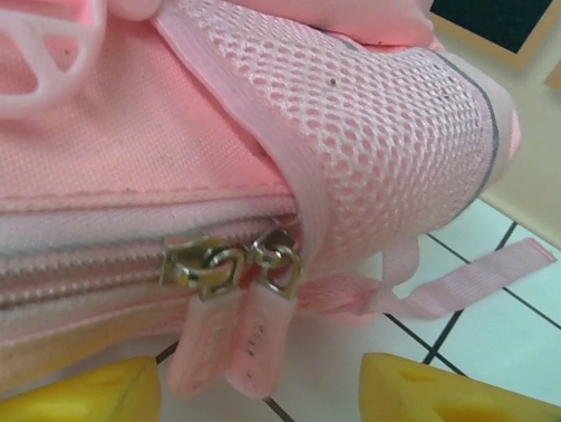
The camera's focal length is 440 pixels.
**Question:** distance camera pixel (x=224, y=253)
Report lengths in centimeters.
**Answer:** About 8.2 centimeters.

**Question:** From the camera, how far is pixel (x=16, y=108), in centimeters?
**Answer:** About 6.2 centimeters.

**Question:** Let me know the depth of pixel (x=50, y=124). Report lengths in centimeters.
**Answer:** About 6.9 centimeters.

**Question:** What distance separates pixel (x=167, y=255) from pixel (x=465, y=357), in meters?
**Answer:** About 0.247 meters.

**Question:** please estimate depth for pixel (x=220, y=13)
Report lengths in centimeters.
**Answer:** About 9.9 centimeters.

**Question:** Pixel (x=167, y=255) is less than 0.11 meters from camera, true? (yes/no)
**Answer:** Yes.

